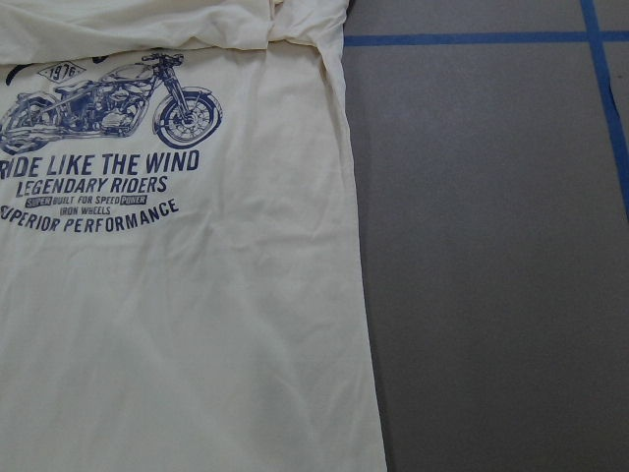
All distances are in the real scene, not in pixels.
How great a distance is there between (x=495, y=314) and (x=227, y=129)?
222 millimetres

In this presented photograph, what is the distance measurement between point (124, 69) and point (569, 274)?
0.355 meters

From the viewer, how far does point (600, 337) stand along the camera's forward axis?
27.1 cm

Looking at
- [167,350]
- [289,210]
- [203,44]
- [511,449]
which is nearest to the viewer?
[511,449]

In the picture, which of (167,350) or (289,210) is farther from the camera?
(289,210)

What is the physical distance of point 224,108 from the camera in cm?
34.2

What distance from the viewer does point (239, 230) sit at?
306 millimetres

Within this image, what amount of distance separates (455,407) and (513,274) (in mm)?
90

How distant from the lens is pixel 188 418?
0.266 metres

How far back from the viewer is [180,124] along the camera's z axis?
339mm

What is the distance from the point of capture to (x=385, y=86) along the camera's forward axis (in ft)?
1.123

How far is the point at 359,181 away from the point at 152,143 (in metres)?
0.153

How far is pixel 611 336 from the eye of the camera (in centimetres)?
27.1

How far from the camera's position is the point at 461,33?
0.354m

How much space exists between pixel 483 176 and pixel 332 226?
109 mm

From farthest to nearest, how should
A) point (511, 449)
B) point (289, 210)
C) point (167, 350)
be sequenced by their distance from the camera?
point (289, 210)
point (167, 350)
point (511, 449)

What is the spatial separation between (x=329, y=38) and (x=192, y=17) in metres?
0.114

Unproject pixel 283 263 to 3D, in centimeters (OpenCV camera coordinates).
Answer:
(-2.1, 1.9, 29.8)

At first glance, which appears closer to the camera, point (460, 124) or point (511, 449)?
point (511, 449)

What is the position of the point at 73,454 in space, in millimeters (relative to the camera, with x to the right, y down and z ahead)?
(-140, 127, 261)

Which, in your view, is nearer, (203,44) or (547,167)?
(547,167)

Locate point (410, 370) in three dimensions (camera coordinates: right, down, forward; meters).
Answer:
(0.056, 0.081, 0.270)

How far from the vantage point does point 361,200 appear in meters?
0.311
